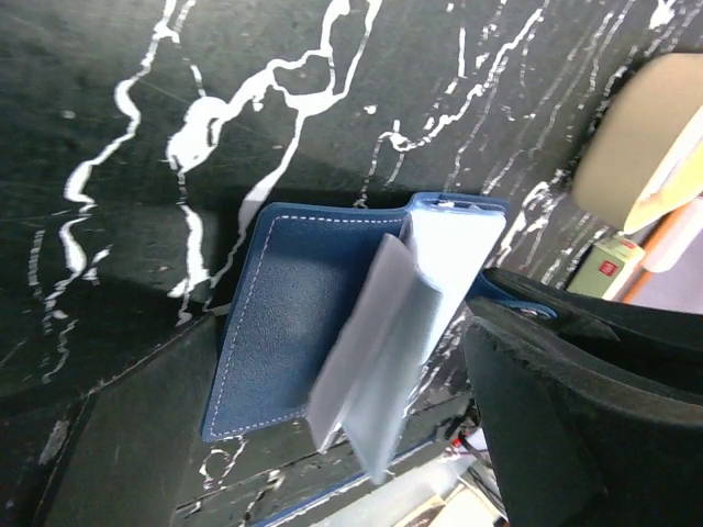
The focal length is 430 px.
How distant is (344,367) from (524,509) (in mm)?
85

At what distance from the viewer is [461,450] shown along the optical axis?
0.62 m

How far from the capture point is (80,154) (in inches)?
3.68

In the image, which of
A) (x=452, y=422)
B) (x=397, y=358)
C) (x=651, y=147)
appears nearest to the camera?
(x=397, y=358)

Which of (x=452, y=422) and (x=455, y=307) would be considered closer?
(x=455, y=307)

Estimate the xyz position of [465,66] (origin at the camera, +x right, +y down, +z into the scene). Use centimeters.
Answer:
(4.4, -7.2, 15.4)

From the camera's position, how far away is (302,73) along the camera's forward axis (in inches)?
4.54

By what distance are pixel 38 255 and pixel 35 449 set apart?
0.06 meters

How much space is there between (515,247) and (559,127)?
0.09 metres

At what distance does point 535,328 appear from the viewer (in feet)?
0.73

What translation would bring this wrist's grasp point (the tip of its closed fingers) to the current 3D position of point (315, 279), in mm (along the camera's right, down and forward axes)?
(-8, -14, 2)

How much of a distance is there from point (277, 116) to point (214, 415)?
112mm

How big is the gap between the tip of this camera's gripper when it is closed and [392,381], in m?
0.03

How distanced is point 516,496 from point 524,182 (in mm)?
182

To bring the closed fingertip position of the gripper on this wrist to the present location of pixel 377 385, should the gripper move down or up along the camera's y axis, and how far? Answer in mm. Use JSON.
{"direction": "down", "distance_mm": 25}

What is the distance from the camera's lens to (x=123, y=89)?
91mm

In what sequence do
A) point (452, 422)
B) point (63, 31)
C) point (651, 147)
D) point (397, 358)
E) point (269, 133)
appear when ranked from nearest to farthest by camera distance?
point (63, 31)
point (269, 133)
point (397, 358)
point (651, 147)
point (452, 422)

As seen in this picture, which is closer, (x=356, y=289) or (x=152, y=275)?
(x=152, y=275)

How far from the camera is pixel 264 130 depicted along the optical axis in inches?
4.66

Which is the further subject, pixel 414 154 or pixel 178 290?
pixel 414 154

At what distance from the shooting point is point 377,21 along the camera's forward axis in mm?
120

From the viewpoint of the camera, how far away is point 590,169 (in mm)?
259

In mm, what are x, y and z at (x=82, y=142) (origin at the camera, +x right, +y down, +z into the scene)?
(-57, -27, 92)

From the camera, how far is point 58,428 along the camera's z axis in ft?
0.22

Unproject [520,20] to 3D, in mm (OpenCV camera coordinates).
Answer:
(65, -91, 157)

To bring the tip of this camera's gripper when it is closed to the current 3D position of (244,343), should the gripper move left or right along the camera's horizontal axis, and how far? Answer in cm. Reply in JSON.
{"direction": "left", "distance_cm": 3.3}
